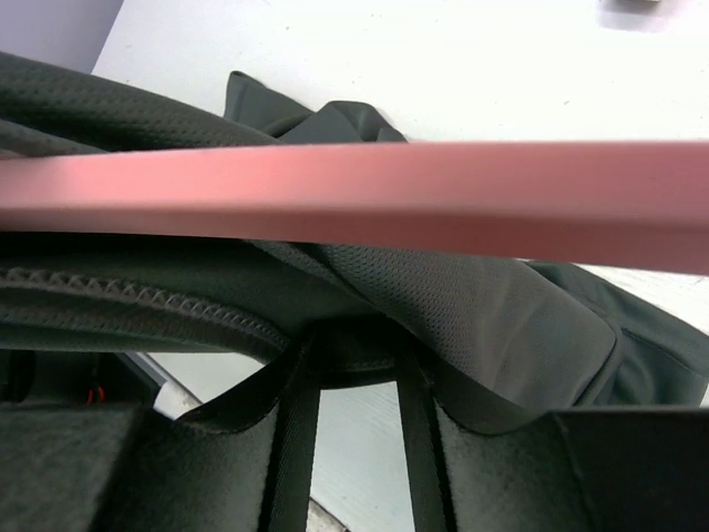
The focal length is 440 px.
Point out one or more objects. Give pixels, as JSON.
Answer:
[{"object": "thin pink plastic clothes hanger", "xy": [355, 200]}]

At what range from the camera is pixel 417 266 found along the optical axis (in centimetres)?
11.1

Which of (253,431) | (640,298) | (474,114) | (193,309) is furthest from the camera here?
(474,114)

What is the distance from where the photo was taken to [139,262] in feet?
0.348

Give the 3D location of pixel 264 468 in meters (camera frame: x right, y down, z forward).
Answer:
(-0.015, 0.029, 0.064)

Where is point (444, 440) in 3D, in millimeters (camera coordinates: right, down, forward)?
(13, 26, 67)

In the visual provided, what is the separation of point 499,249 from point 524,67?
275mm

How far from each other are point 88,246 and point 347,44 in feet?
1.047

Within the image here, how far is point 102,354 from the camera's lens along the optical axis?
0.402 m

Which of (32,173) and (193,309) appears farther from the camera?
(193,309)

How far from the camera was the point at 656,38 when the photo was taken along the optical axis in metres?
0.256

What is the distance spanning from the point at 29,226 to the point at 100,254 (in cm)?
1.6

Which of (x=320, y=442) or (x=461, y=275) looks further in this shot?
(x=320, y=442)

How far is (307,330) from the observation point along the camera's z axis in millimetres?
136

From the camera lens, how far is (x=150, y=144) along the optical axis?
92mm

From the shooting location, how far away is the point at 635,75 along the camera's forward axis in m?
0.258

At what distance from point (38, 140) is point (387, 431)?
25.0 centimetres

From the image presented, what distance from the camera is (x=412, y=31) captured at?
33.4cm
